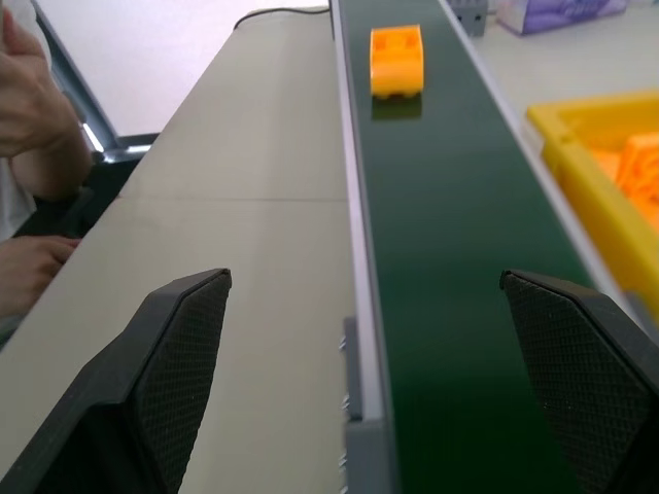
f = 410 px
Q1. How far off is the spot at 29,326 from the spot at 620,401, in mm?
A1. 302 millimetres.

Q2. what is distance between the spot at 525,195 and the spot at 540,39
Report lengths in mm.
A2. 341 millimetres.

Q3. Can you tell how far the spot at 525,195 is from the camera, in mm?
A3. 178 millimetres.

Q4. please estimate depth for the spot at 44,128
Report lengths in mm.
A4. 383 millimetres.

